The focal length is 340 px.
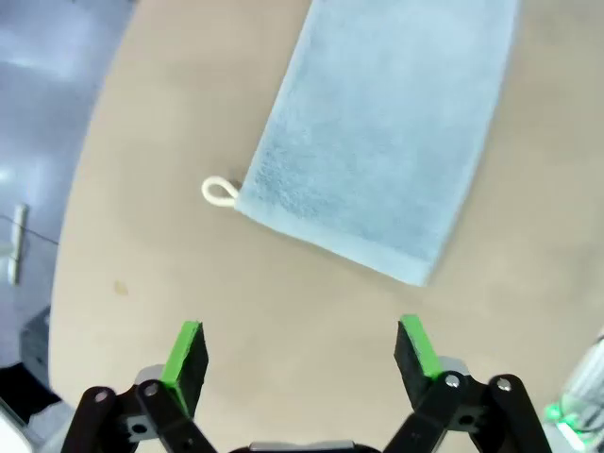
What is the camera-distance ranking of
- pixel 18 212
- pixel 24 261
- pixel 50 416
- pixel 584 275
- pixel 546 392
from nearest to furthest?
1. pixel 584 275
2. pixel 546 392
3. pixel 18 212
4. pixel 24 261
5. pixel 50 416

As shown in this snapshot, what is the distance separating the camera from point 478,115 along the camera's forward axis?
0.806 ft

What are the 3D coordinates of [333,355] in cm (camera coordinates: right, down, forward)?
(3.1, 11.5, 30.7)

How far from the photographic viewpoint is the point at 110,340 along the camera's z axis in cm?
34.6

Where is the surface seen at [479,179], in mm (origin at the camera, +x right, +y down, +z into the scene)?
(149, -44, 257)

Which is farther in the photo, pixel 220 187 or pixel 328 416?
pixel 328 416

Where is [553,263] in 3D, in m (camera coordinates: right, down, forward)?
(0.238, 0.029, 0.260)

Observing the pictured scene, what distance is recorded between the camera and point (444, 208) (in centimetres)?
26.6

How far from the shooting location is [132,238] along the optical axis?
31.4 cm

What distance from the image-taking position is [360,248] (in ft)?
0.930

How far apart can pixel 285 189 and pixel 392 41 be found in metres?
0.154

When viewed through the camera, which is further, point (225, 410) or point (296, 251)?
point (225, 410)

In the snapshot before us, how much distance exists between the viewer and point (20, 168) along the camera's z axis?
1.361m

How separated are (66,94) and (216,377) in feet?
5.166

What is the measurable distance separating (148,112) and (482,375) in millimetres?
414

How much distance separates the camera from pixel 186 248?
1.008 feet

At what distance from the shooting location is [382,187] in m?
0.270

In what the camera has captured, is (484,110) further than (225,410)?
No

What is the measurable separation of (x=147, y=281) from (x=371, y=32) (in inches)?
12.25

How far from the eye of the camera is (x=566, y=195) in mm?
246

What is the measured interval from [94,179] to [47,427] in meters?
2.649

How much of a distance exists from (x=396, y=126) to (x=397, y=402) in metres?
0.262

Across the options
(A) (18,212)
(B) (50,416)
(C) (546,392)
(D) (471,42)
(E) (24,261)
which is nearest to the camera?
(D) (471,42)
